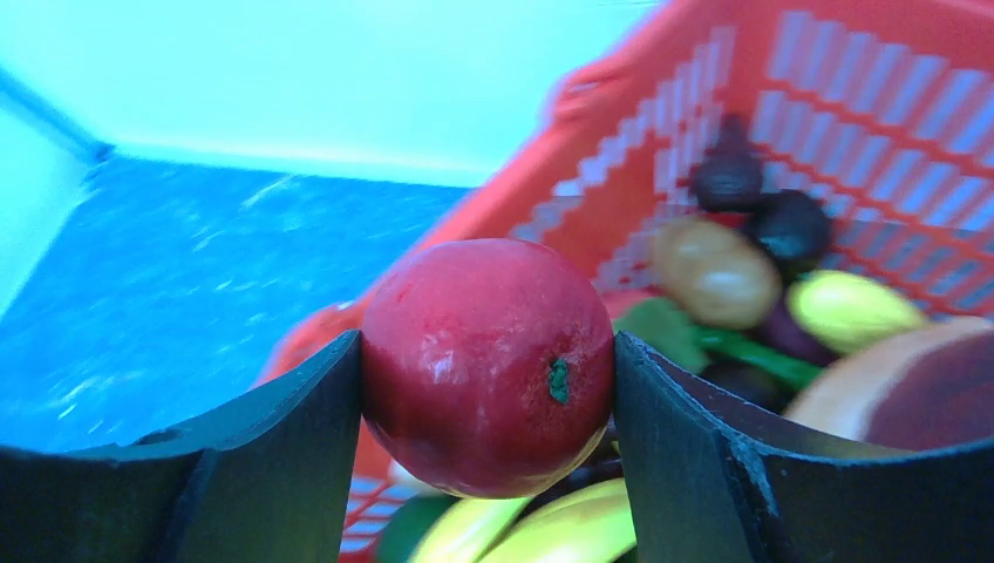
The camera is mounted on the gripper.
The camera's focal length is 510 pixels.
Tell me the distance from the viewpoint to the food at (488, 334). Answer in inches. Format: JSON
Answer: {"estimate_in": 4.6}
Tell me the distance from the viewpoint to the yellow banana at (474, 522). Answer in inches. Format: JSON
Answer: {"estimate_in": 9.6}
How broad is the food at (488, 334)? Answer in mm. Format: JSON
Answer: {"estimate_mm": 64}
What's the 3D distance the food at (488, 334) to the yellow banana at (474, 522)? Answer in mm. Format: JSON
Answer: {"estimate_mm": 165}
